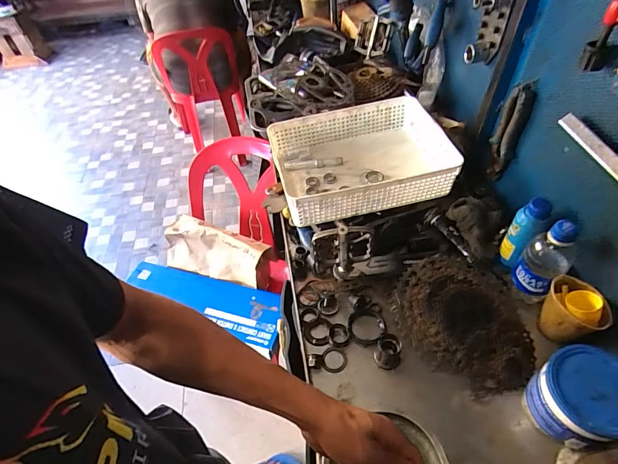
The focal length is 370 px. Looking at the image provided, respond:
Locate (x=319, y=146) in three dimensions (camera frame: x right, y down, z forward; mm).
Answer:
(24, -195, 840)

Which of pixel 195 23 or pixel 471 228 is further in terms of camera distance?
pixel 195 23

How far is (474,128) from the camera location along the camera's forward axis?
2.375 ft

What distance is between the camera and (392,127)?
0.84m

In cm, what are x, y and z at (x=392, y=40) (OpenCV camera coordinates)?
(21.9, -50.4, 97.3)

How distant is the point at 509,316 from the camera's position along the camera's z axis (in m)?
0.57

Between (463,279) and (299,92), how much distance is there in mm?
532

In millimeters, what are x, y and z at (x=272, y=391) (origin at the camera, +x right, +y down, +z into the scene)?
(-41, 177, 409)

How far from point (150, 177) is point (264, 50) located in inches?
48.52

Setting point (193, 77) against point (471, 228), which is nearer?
point (471, 228)

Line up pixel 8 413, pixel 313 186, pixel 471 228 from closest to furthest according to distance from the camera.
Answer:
pixel 8 413, pixel 471 228, pixel 313 186

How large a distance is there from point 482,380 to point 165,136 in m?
2.38

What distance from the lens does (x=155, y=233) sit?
1.92 meters

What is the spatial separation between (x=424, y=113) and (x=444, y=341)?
474 mm

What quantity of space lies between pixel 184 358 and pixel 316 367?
223 millimetres

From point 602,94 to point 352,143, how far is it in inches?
18.37

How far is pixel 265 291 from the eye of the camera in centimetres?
107.1

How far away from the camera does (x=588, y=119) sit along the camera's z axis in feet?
1.59

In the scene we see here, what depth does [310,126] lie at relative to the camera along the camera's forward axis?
2.648 ft

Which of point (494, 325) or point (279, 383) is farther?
point (494, 325)

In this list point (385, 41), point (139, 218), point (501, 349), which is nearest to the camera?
point (501, 349)

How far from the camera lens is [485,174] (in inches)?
28.13

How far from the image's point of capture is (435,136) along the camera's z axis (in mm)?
768
